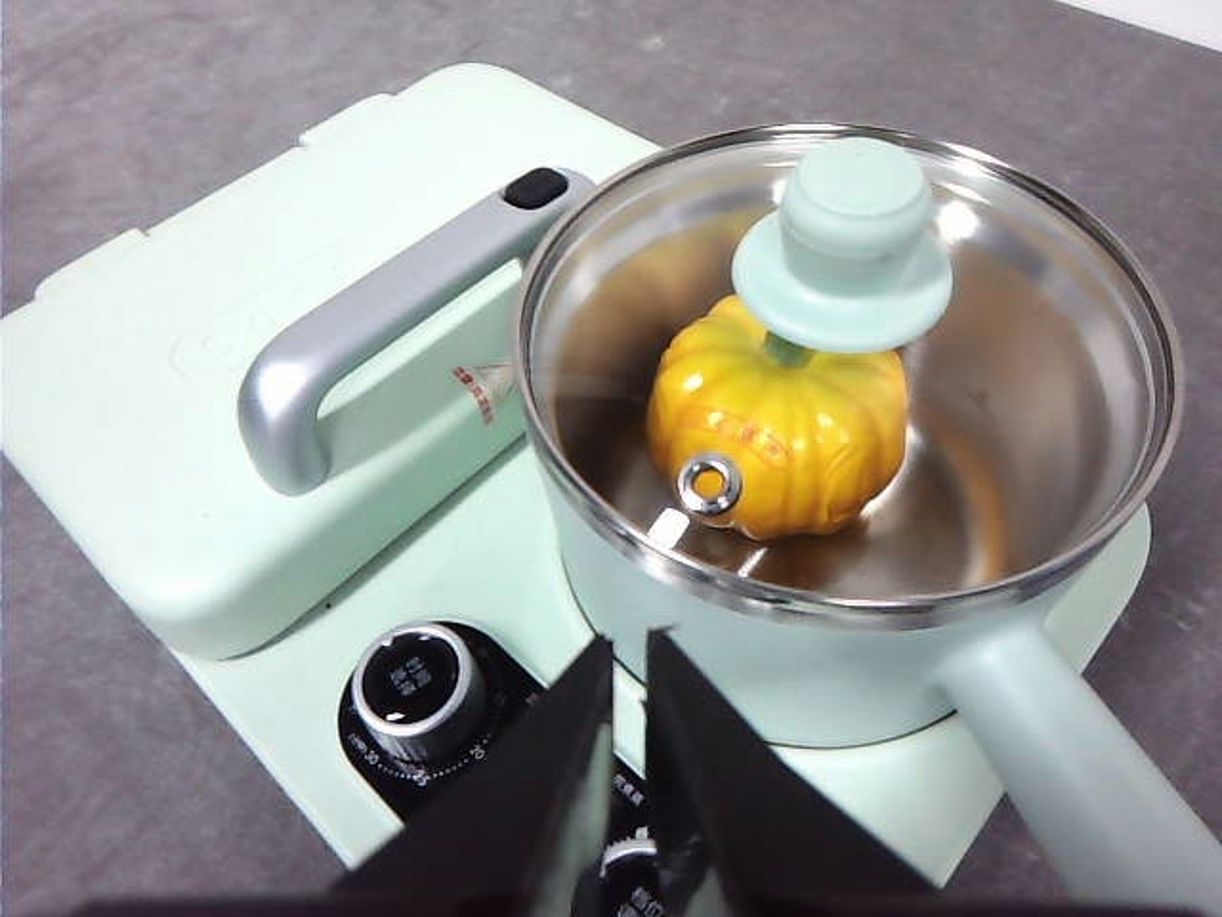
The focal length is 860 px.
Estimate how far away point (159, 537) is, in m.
0.253
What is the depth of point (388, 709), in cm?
23.2
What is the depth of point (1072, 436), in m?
0.223
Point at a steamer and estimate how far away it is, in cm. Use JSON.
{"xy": [821, 669], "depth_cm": 19.2}
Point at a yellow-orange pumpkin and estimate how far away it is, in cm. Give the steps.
Location: (781, 446)
Opposite edges: (653, 385), (896, 471)
Size in pixels = sqrt((896 - 653)**2 + (471 - 385)**2) = 258 px
Real size ~ 7.8 cm
Distance = focal length * real size / size in pixels = 860 * 7.8 / 258 = 26.0 cm
